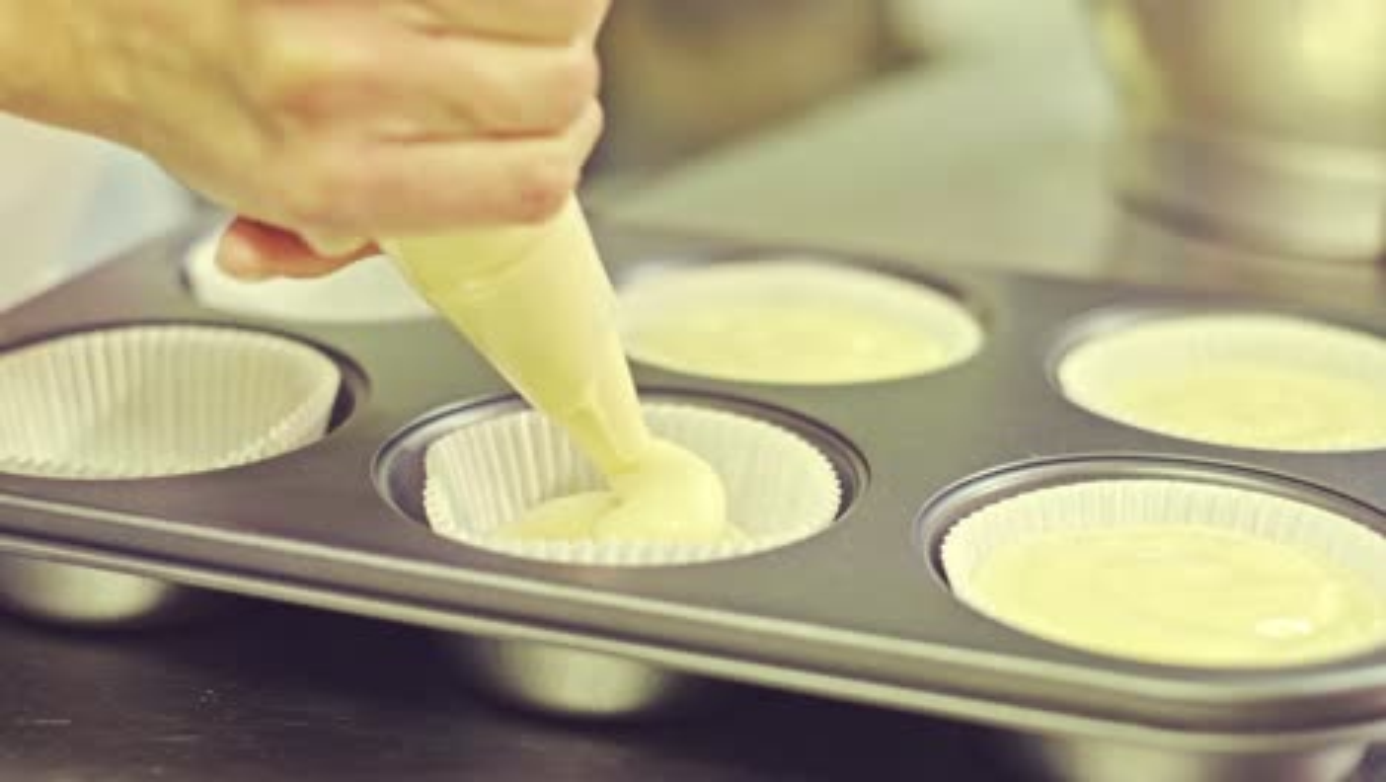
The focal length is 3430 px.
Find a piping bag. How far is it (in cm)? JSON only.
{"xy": [567, 362], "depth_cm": 51.6}
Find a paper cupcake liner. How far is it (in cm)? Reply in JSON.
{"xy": [558, 469], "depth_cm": 56.2}
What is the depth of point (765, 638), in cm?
46.8
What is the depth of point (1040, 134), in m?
0.810
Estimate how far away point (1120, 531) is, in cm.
53.1
